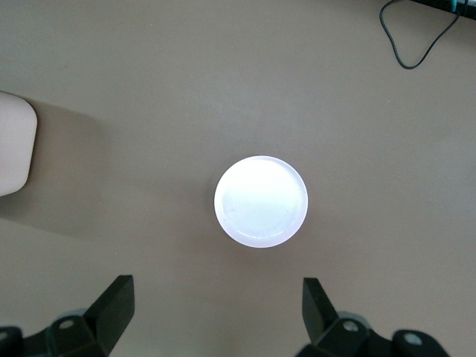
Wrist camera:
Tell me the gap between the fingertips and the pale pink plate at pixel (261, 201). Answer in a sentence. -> From the end effector fingertips to the pale pink plate at pixel (261, 201) it is 41.9cm.
